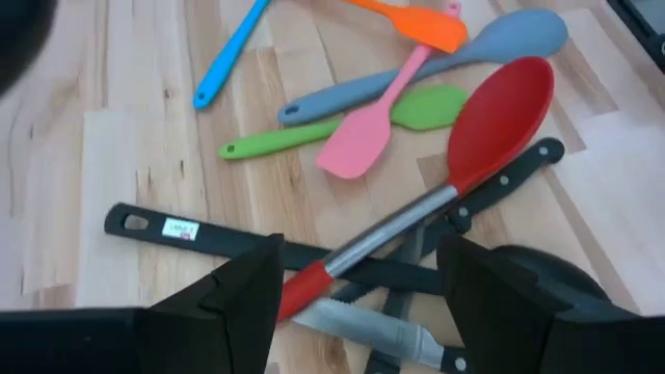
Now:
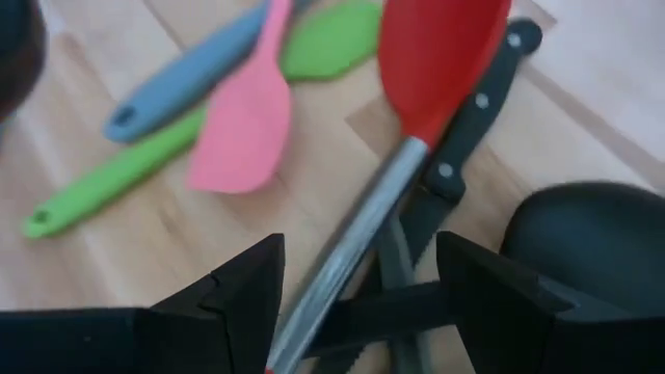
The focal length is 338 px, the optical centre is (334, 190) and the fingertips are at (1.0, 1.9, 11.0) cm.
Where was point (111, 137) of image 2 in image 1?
[279, 119]
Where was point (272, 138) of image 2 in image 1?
[370, 154]
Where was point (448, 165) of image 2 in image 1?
[465, 209]
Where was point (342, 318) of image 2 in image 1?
[367, 267]
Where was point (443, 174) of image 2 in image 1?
[460, 213]
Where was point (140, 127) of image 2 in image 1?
[296, 119]
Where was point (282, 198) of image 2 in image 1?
[361, 190]
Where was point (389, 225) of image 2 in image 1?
[416, 229]
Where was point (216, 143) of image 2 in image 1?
[338, 145]
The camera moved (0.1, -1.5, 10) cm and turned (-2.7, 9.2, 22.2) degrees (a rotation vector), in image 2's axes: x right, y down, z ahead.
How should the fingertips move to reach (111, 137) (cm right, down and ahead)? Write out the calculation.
In image 1: (279, 119)
Lens distortion: small
Without the rotation = (279, 119) rotated by (2.7, -9.2, -22.2) degrees = (194, 137)
Shift in x = 194 − 111 = 83 px
Pixels from centre = 194 − 334 = -140 px
Depth = (focal length × move right − pixels from centre × move ahead) ÷ shift = (338 × 0.1 − (-140) × 10) ÷ 83 = (33.8 − (-1400)) ÷ 83 = 1433.8 ÷ 83 = 17.3 cm
Right of the camera ≈ -11.6 cm
Down from the camera ≈ -2.7 cm
Offset = (right, down, depth) − fingertips = (-11.6, -2.7, 17.3) − (1.0, 1.9, 11.0) = (-12.6, -4.6, 6.3) cm
Between the fingers? no
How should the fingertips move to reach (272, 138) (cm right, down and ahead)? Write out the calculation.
In image 1: (370, 154)
Lens distortion: small
Without the rotation = (370, 154) rotated by (2.7, -9.2, -22.2) degrees = (298, 138)
Shift in x = 298 − 272 = 26 px
Pixels from centre = 298 − 334 = -36 px
Depth = (focal length × move right − pixels from centre × move ahead) ÷ shift = (338 × 0.1 − (-36) × 10) ÷ 26 = (33.8 − (-360)) ÷ 26 = 393.8 ÷ 26 = 15.1 cm
Right of the camera = (x − centre x) × depth ÷ focal length = (272 − 334) × 15.1 ÷ 338 = -2.8 cm
Down from the camera = (y − centre y) × depth ÷ focal length = (138 − 190) × 15.1 ÷ 338 = -2.3 cm
Offset = (right, down, depth) − fingertips = (-2.8, -2.3, 15.1) − (1.0, 1.9, 11.0) = (-3.8, -4.2, 4.1) cm
Between the fingers? no
